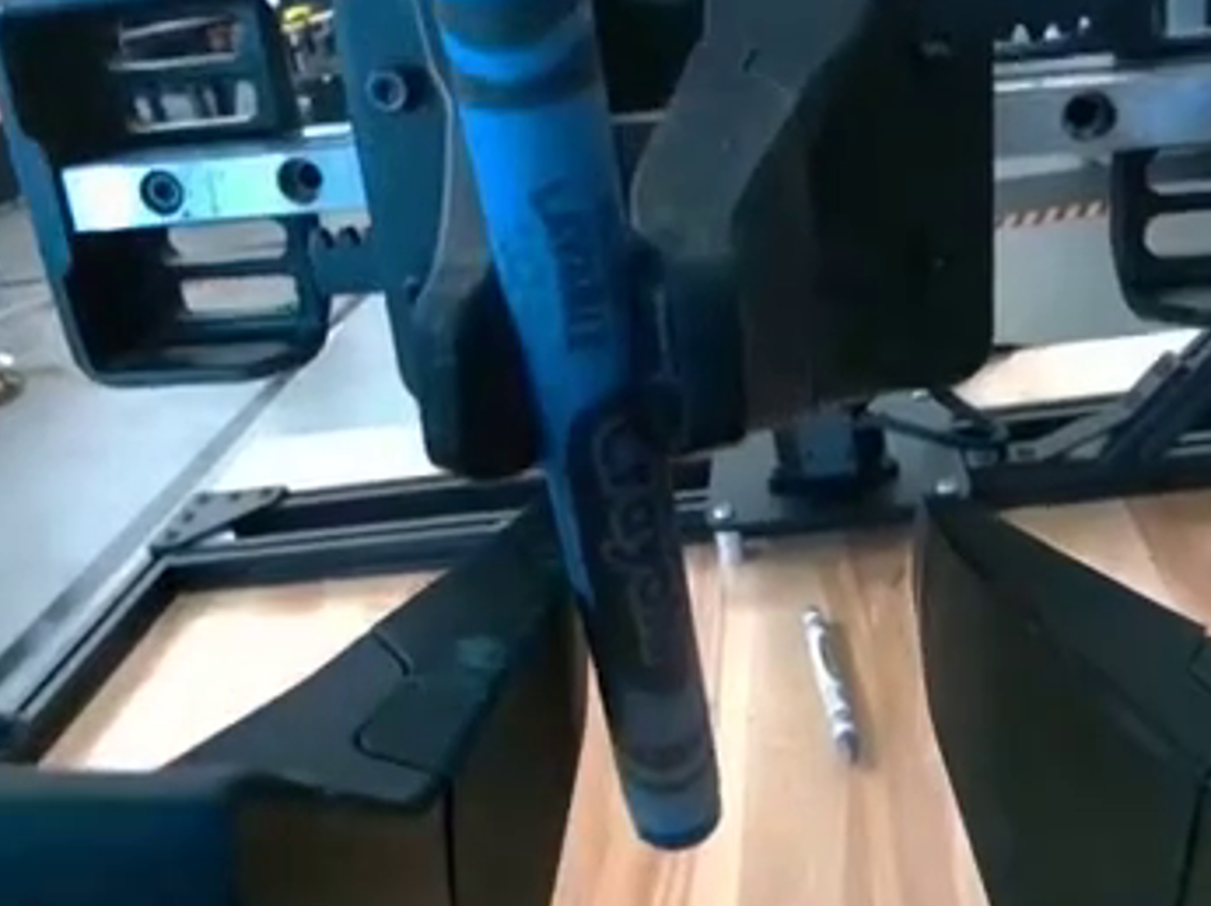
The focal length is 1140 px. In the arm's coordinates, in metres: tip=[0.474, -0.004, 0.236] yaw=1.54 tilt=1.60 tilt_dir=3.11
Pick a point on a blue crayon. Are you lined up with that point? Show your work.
Blue crayon: pixel (575, 313)
Spot straight below the gripper: (766, 554)
Error right in the image ~ -0.009 m
Error up in the image ~ -0.027 m, ignoring height (the point only appears above the landing spot because of the viewpoint)
Image right, in the arm's axes = (cos(yaw), sin(yaw)) = (cos(1.54), sin(1.54)) = (0.031, 1.000)
Image up, in the arm's axes = (-sin(yaw), cos(yaw)) = (-1.000, 0.031)
Move = error right * image right + error up * image up = -0.009 * (0.031, 1.000) + (-0.027) * (-1.000, 0.031) = (0.027, -0.010) m
New position = tip + move = (0.474, -0.004) + (0.027, -0.010) = (0.501, -0.014) m
Length of the move = sqrt(0.027**2 + (-0.010)**2) = 0.029 m
Lined up (within 0.02 m)? 0.029 >= 0.02, so no
